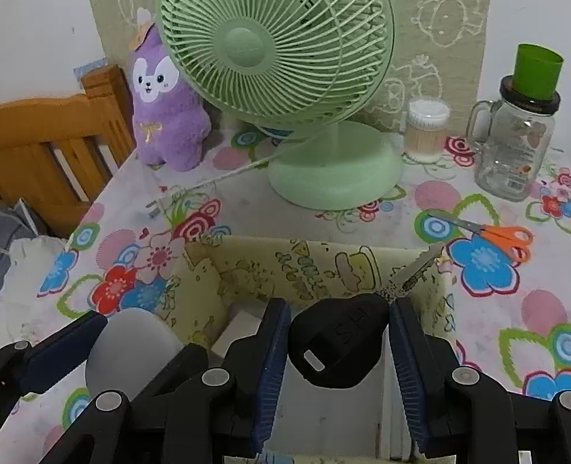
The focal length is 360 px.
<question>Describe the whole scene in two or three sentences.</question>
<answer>A black gripper holds a shiny black object above an open, cream-coloured patterned box on a table with a colourful floral cloth. Behind the box are a pale green fan and a purple plush toy, with a glass jar and orange-handled scissors to the right. A wooden chair stands at the left.</answer>
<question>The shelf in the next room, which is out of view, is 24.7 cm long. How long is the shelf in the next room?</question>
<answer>The shelf in the next room is 24.7 cm long.</answer>
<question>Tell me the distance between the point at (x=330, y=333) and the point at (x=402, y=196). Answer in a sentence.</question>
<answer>The point at (x=330, y=333) and the point at (x=402, y=196) sit about 13.0 inches from each other.</answer>
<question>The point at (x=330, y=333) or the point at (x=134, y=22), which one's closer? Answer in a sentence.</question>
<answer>Of the point at (x=330, y=333) and the point at (x=134, y=22), the one nearer the lens is the point at (x=330, y=333).</answer>
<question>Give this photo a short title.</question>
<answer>Gripper at work over a floral tablecloth</answer>
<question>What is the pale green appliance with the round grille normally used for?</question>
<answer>It is used to blow air and keep people cool.</answer>
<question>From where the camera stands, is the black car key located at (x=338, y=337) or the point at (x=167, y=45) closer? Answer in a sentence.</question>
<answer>In this photo, of the black car key located at (x=338, y=337) and the point at (x=167, y=45), the one closer to the camera is the black car key located at (x=338, y=337).</answer>
